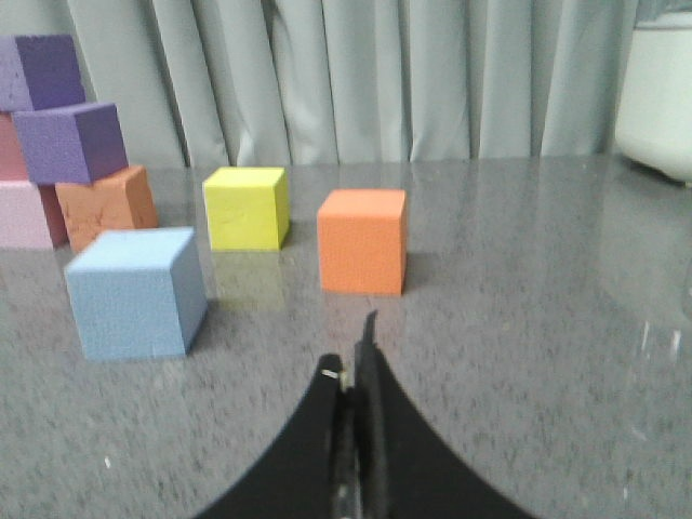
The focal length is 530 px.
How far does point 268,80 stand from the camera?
74.3cm

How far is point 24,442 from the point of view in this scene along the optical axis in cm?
26.0

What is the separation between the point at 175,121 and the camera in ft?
2.526

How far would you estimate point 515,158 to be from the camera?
0.758 m

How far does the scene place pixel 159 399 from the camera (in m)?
0.288

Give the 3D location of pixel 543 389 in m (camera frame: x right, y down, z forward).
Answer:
(0.106, 0.075, 0.282)

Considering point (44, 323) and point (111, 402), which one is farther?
point (44, 323)

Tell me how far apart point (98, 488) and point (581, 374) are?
0.245 meters

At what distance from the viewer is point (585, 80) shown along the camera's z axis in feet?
2.359

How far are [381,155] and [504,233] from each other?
1.072 feet

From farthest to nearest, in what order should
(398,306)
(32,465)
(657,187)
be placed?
(657,187) → (398,306) → (32,465)

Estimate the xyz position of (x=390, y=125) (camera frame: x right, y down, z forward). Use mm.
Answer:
(69, -173, 760)

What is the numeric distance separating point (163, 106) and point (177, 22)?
11.3 centimetres

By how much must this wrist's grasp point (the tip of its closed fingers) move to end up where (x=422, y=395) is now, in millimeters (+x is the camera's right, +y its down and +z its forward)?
(39, 46, 164)

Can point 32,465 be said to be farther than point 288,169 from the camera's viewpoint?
No

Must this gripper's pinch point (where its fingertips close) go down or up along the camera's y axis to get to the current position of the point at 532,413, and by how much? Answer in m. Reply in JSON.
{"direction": "down", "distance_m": 0.050}

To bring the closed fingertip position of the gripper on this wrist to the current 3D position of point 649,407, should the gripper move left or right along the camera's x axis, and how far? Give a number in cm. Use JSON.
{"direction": "right", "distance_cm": 14.9}

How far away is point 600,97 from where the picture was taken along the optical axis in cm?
73.0

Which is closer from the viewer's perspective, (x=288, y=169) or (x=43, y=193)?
(x=43, y=193)

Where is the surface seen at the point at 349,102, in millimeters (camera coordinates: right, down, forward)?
(10, -202, 742)

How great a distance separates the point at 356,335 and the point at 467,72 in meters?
0.514

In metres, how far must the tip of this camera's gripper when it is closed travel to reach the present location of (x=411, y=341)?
0.217

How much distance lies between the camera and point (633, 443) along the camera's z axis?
0.244 metres

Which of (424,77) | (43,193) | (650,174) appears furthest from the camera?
(424,77)

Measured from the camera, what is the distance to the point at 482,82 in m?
0.733

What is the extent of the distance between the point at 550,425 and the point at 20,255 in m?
0.461

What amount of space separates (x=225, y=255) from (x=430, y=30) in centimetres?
42.9
